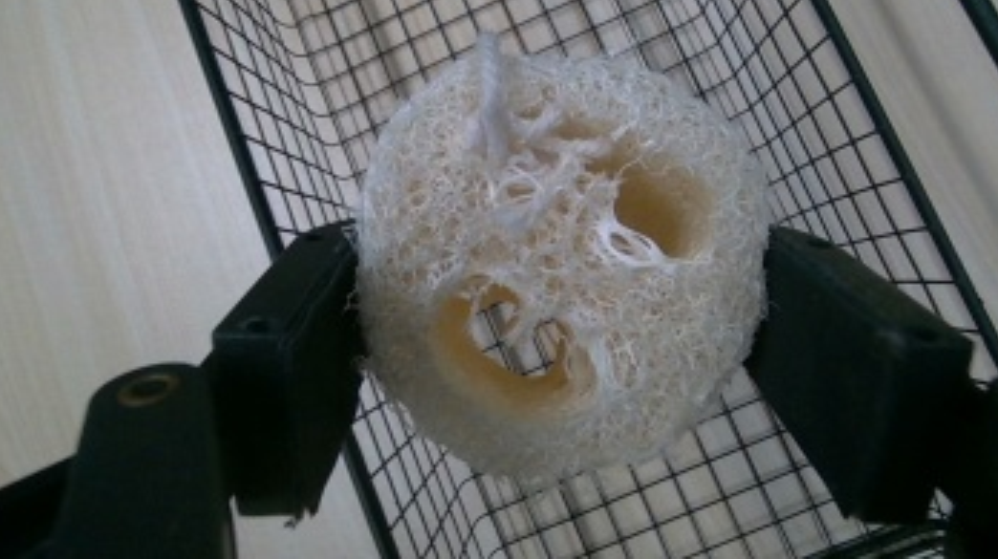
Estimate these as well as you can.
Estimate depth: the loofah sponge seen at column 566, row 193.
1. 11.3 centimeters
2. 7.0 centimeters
2. 7.0 centimeters
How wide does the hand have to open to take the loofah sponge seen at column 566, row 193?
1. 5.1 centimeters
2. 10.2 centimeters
1. 5.1 centimeters
